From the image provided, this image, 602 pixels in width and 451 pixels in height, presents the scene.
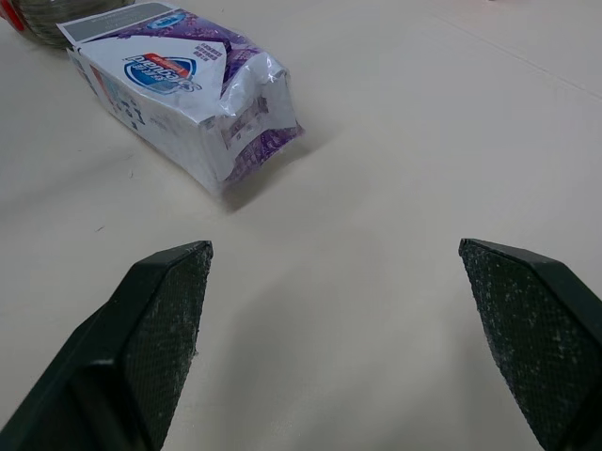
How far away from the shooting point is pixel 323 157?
0.18 meters

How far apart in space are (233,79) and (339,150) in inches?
2.36

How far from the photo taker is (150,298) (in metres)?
0.06

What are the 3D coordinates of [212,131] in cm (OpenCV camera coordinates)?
(-3.4, -3.5, 13.7)

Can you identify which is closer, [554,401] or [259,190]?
[554,401]

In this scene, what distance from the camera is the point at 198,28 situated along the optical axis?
180mm

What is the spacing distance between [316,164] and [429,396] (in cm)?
10.9

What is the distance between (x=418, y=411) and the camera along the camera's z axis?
0.337 feet

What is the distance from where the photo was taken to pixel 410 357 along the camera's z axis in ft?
0.37

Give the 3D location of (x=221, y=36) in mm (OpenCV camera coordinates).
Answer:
(-39, -90, 172)

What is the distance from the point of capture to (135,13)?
193 mm

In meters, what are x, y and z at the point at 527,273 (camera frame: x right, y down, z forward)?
(0.044, 0.009, 0.071)

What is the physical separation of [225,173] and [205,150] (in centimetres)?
1.2

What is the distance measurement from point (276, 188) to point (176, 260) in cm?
9.5

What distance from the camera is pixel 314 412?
0.11 meters

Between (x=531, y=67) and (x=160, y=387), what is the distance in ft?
0.86

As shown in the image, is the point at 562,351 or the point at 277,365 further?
the point at 277,365

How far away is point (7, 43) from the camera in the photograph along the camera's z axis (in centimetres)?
24.2

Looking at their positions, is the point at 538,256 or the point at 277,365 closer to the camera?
the point at 538,256

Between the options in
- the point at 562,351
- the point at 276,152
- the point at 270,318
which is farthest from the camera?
the point at 276,152

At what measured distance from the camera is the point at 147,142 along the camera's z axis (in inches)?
7.56

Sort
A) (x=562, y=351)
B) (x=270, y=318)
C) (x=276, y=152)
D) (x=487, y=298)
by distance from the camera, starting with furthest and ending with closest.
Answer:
(x=276, y=152) > (x=270, y=318) > (x=487, y=298) > (x=562, y=351)
